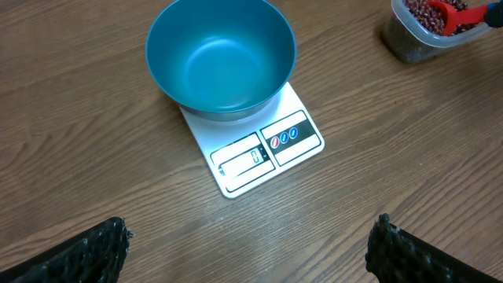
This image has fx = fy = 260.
Relative to the gripper, is the white scale seen at (x=263, y=153) on the left? Yes or no? Answer: no
Relative to the gripper, is the blue bowl seen at (x=222, y=57) on the left? Yes or no? Answer: yes
remaining gripper advance to the white scale seen at (x=263, y=153)? Tell me briefly. Answer: Roughly 22.1 cm.
